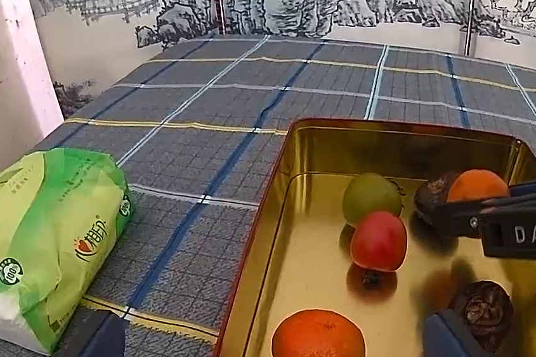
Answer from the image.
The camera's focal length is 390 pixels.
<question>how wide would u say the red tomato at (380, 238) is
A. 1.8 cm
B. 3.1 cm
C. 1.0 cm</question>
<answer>B.</answer>
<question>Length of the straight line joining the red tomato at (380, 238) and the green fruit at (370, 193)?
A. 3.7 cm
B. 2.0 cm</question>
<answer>A.</answer>
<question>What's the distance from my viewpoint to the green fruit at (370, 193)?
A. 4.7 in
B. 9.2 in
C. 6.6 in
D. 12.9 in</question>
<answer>B.</answer>
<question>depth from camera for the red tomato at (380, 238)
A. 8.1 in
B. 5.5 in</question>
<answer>A.</answer>
